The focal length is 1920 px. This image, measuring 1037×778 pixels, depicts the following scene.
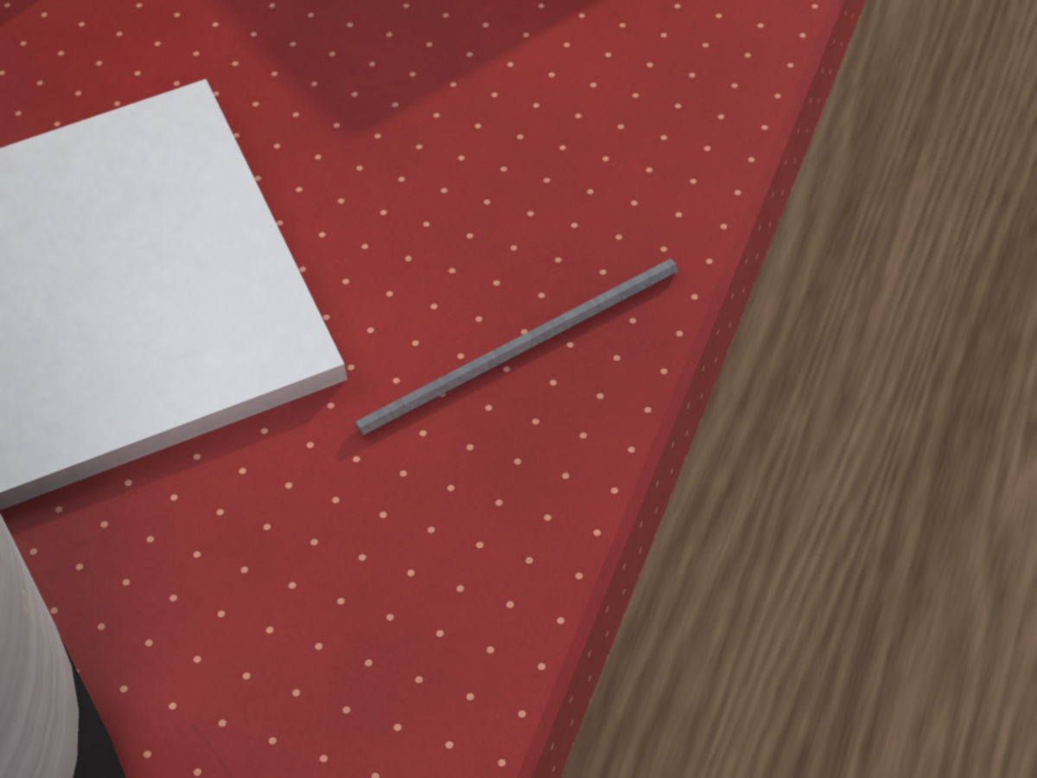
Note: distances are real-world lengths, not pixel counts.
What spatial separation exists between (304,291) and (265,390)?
0.95 inches

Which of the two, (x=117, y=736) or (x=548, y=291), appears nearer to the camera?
(x=117, y=736)

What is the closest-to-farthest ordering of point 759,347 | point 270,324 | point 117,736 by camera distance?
point 117,736, point 270,324, point 759,347

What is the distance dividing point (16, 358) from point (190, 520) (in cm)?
5.0

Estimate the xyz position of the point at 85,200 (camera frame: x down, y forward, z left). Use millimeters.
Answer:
(-38, 392, 88)

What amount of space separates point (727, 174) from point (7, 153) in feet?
0.490

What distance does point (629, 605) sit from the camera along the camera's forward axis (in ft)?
3.846

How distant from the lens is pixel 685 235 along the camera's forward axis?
387mm

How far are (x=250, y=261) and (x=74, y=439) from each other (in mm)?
51

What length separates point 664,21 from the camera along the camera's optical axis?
0.422 metres

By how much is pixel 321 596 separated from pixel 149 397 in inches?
2.10

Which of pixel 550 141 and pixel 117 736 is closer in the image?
pixel 117 736

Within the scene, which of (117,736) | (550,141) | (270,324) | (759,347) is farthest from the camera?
(759,347)

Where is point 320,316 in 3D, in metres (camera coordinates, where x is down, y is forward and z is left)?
(-0.014, 0.372, 0.038)

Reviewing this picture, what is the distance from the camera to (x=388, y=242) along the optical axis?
1.276 feet

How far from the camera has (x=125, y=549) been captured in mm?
349

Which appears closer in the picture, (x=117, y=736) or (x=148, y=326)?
(x=117, y=736)

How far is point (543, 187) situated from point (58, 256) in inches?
3.89

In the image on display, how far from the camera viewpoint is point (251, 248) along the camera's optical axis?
0.383 metres

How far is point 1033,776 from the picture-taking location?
1098 millimetres

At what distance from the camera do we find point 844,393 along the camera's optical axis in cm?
125.6

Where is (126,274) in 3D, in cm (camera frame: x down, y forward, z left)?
(-2.3, 38.0, 7.7)

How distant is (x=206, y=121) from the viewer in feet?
1.322
